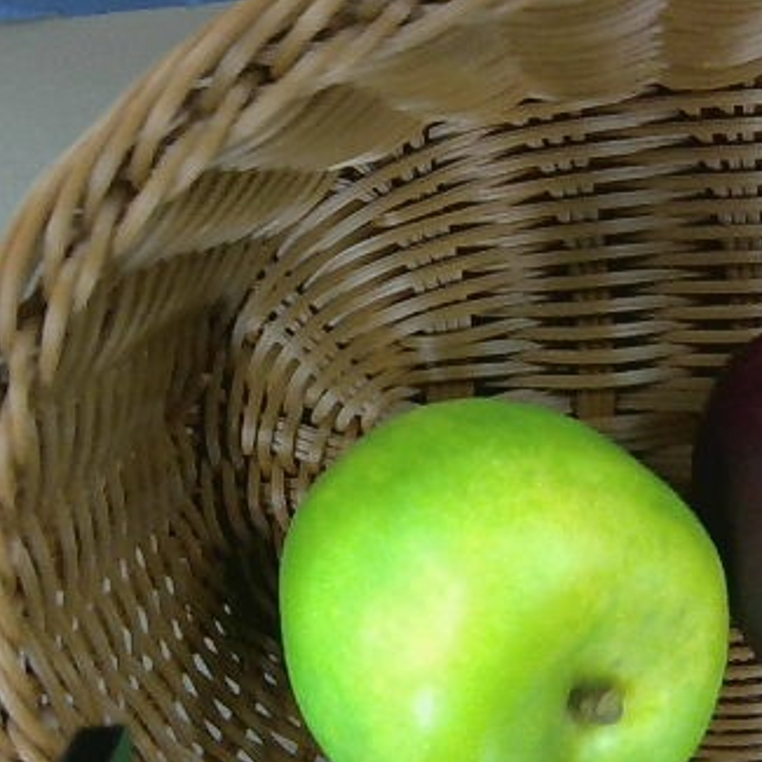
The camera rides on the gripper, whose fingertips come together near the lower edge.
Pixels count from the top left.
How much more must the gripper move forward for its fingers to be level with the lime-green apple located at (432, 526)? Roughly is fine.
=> Approx. 3 cm.
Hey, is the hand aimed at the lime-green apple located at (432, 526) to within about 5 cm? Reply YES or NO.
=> YES.
